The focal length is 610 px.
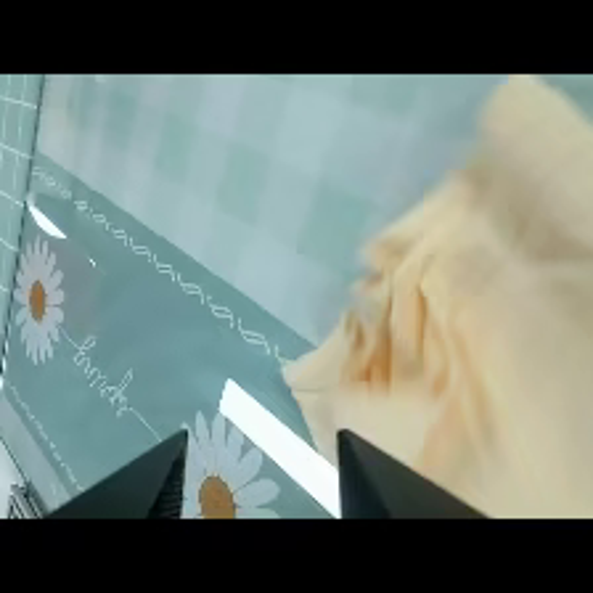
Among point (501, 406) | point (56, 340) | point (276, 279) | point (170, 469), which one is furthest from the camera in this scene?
point (56, 340)

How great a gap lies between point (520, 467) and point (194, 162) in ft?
0.890

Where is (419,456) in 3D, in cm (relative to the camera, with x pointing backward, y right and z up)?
(-27.2, 7.3, -5.7)

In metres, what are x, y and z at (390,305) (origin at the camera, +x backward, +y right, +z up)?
(-0.279, 0.061, 0.011)

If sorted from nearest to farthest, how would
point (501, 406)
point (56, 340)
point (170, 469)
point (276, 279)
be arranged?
point (170, 469)
point (501, 406)
point (276, 279)
point (56, 340)

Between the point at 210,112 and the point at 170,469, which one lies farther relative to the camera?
the point at 210,112

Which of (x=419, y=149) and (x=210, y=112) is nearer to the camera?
(x=419, y=149)

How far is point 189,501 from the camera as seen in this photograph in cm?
42.3

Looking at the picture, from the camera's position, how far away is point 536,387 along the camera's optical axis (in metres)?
0.230

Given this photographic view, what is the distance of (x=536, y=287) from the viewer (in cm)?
22.9

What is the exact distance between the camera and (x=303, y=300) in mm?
328

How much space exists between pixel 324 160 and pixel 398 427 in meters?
0.140

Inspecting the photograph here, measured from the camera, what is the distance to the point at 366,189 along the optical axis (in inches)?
11.53

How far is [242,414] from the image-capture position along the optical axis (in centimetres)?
37.3

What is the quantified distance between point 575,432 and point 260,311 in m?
0.183

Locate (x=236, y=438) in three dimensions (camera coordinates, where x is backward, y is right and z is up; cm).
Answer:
(-37.9, -1.3, -6.8)

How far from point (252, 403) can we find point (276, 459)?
0.119ft

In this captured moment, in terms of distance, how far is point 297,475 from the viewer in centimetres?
33.8

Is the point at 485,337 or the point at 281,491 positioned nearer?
the point at 485,337

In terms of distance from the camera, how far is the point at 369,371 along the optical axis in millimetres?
291

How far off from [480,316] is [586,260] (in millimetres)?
45

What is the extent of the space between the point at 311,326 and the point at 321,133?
0.101 m

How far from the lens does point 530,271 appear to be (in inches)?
9.08
